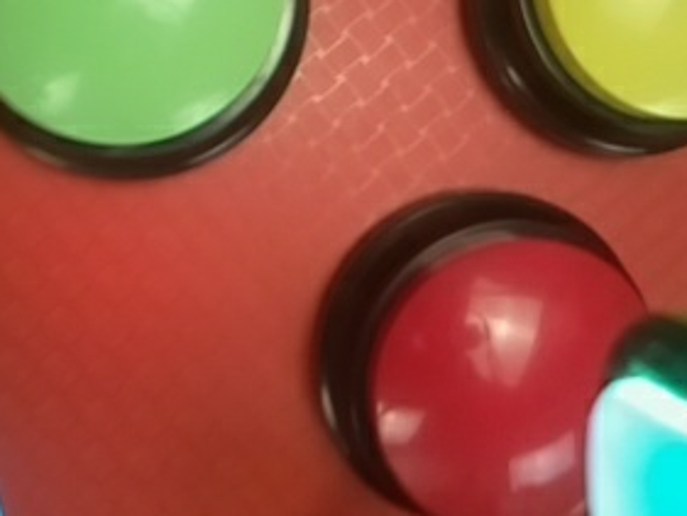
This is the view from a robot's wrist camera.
Tell me the distance between pixel x=519, y=30 and pixel x=216, y=194.
A: 3 inches
B: 7 inches
C: 2 inches

A

Tell me the distance between pixel x=135, y=238 and pixel x=622, y=108.
A: 2 inches
B: 5 inches
C: 1 inch

B

Tell me the distance between pixel x=20, y=336 and pixel x=675, y=50.
A: 27 inches
B: 13 inches
C: 3 inches
D: 7 inches

D

So how far away from us is pixel x=216, y=194 in this picture?
A: 14 inches
B: 8 inches
C: 24 inches

B

How far back from the lens is pixel x=675, y=50?
A: 12 inches
B: 34 inches
C: 20 inches
D: 7 inches

D

